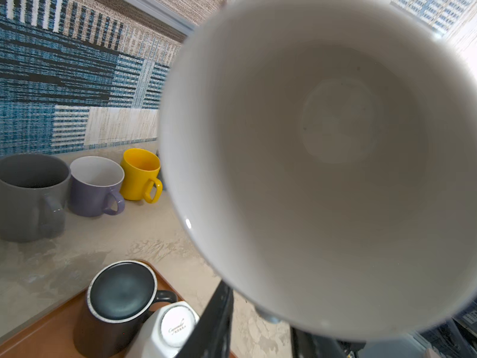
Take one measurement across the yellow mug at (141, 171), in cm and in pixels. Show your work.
Actual size ≈ 11.7 cm
Opposite edges: (141, 199), (142, 149)
Size in the image = √((142 − 141)² + (199 − 149)²) = 50 px
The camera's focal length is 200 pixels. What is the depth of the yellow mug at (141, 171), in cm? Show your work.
Depth = focal length × actual size ÷ size in the image = 200 × 11.7 ÷ 50 = 46.8 cm
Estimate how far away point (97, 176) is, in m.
0.436
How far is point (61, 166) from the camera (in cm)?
33.9
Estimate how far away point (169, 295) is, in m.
0.310
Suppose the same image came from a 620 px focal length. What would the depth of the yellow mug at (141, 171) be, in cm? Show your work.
Depth = focal length × actual size ÷ size in the image = 620 × 11.7 ÷ 50 = 145.1 cm
